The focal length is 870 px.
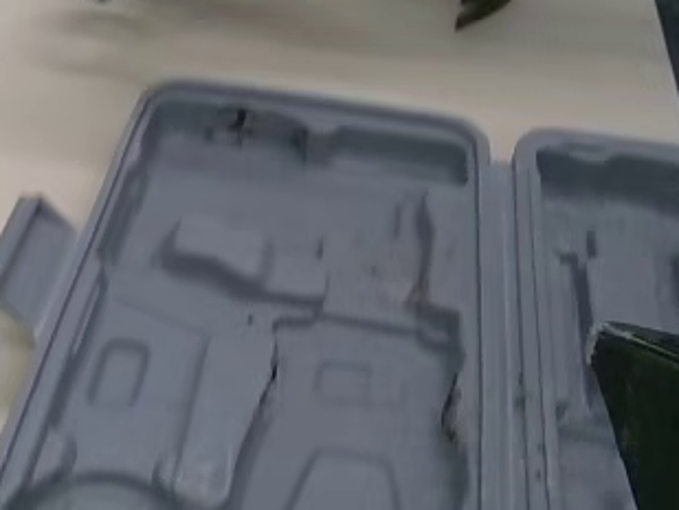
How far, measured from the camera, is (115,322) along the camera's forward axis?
0.763 feet

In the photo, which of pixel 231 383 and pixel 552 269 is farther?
pixel 552 269

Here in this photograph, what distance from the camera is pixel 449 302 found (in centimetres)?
25.2

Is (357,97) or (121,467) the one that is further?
(357,97)

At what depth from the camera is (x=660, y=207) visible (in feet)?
0.975

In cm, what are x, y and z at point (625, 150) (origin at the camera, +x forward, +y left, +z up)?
(29.6, -9.2, 3.4)

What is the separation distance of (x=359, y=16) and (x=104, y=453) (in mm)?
232

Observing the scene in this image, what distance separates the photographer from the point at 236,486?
0.207 m

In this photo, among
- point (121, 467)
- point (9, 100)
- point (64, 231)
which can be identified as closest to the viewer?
point (121, 467)

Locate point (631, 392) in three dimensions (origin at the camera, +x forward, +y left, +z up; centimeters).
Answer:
(9.8, -3.1, -1.5)

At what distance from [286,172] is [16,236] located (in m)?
0.095

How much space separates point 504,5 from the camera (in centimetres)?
38.8

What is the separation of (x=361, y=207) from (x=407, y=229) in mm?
16

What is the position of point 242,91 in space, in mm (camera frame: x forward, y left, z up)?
(299, 33, 56)

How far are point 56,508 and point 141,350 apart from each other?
0.162ft

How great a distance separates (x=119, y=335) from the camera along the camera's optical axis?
0.754ft

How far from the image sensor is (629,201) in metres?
0.297

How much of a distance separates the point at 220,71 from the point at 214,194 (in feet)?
0.253

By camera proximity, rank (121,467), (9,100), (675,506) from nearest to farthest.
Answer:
(675,506) < (121,467) < (9,100)

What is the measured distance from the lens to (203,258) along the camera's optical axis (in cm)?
25.2

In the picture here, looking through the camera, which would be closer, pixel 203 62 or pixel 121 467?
pixel 121 467

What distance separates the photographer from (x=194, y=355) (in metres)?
0.229

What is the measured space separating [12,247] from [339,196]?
0.106 metres
